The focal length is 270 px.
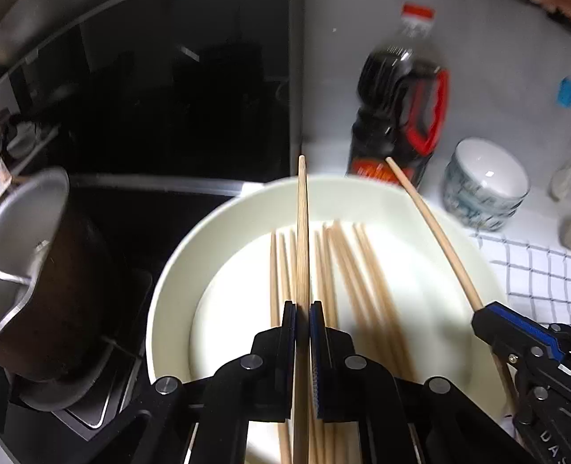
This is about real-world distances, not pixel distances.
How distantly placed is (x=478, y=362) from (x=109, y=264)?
0.349m

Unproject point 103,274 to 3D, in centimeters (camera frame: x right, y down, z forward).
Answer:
(-15.9, 3.5, 19.7)

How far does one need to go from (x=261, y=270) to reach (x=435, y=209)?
0.181 metres

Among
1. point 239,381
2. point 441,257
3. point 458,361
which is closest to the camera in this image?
point 239,381

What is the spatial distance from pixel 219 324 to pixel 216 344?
1.9cm

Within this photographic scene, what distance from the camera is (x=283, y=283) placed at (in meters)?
0.249

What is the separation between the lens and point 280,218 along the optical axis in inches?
11.04

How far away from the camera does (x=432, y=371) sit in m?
0.189

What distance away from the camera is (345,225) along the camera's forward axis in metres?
0.292

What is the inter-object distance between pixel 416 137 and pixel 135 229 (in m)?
0.372

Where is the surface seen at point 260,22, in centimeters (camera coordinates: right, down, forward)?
(-2.7, -20.3, 20.5)

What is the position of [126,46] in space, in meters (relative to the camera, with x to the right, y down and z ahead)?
(-0.198, -0.227, 0.232)

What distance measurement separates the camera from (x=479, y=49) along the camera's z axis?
8.61 inches

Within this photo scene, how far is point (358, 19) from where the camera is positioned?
245 mm

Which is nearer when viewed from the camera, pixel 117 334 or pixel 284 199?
pixel 117 334

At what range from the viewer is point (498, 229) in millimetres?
287

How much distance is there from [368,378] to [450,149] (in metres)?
0.390

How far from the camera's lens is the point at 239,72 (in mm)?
252

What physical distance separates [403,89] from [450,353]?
251mm

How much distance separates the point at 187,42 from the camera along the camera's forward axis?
0.229 meters

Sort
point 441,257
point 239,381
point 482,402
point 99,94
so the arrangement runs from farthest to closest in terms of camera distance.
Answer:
point 99,94
point 441,257
point 482,402
point 239,381

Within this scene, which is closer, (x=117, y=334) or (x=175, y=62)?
(x=117, y=334)

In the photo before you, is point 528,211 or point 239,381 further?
point 528,211
